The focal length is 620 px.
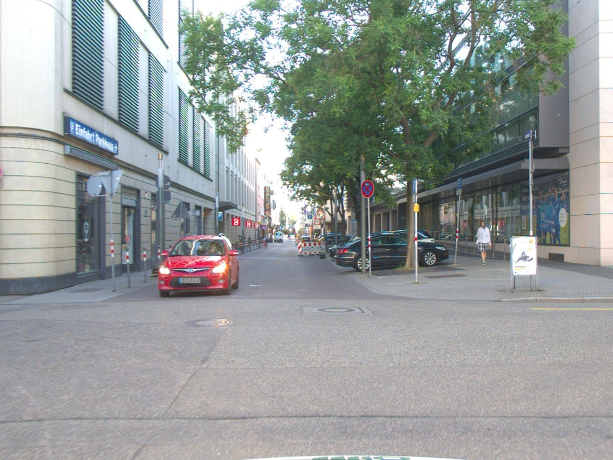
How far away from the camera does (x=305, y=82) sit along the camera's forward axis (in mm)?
15832

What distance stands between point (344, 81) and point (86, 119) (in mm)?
9853

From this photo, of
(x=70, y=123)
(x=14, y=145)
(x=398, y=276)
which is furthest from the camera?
(x=398, y=276)

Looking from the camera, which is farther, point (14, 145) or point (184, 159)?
point (184, 159)

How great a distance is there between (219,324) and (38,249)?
9464 mm

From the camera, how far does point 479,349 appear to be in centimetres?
762

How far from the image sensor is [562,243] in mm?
23901

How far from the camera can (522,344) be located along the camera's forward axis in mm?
7951

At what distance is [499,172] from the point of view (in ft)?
84.5

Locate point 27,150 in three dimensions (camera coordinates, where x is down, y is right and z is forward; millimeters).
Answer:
(-2049, -7551, 17046)

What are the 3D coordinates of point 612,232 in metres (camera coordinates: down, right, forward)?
(0.06, 10.41, 20.73)

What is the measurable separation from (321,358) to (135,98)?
21892 millimetres

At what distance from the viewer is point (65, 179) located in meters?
18.5

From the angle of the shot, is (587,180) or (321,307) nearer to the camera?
(321,307)

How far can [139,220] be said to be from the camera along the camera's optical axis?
2742 cm

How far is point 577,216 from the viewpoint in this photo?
74.1ft

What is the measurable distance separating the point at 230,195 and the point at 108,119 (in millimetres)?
41505

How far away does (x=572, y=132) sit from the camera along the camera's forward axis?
75.1 feet

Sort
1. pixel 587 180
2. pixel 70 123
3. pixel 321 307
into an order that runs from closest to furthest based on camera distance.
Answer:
pixel 321 307 → pixel 70 123 → pixel 587 180

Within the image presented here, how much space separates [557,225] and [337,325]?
1779cm

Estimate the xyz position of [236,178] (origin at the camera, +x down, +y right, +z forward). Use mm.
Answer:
(-5770, -8132, 72575)

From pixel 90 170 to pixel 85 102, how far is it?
6.97ft

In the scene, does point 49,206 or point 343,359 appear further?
point 49,206
